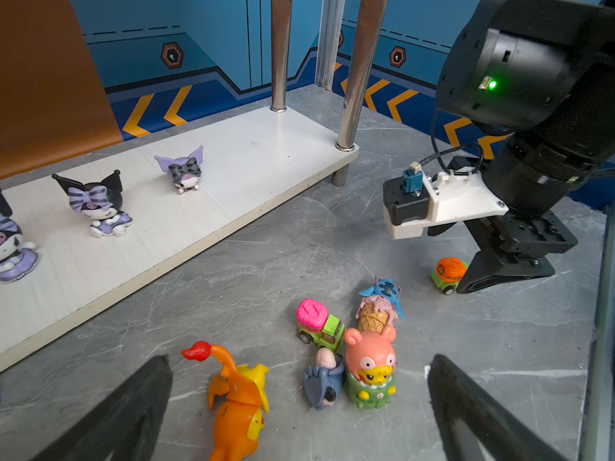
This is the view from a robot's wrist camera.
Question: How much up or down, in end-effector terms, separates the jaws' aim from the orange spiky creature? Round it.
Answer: down: 13 cm

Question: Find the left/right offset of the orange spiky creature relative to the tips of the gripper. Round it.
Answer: left: 4 cm

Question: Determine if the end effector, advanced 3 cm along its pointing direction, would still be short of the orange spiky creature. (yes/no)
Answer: yes

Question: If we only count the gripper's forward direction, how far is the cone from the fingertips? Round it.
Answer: 13 cm

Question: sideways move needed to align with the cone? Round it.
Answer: right: 8 cm

